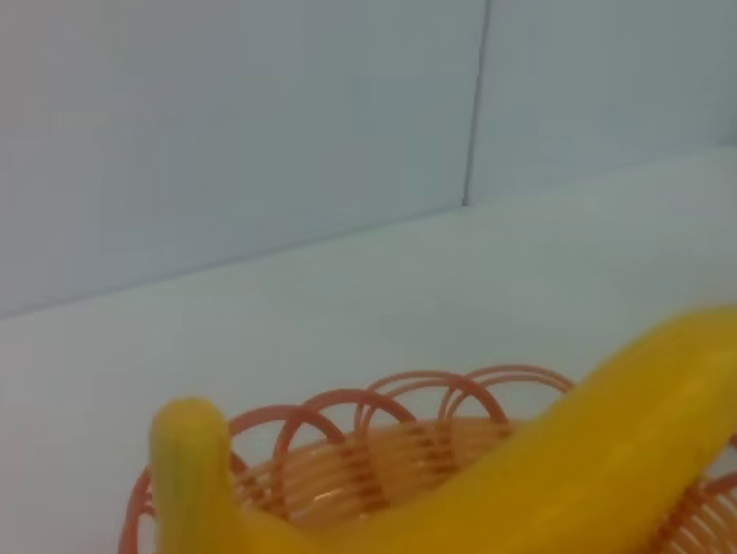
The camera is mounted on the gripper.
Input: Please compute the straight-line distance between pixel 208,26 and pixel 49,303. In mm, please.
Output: Around 138 mm, point to point.
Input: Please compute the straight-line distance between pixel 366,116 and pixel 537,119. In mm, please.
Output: Around 162 mm, point to point.
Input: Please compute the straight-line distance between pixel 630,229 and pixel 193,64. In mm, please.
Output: Around 295 mm, point to point.
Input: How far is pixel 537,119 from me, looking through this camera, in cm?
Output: Approximately 71.1 cm.
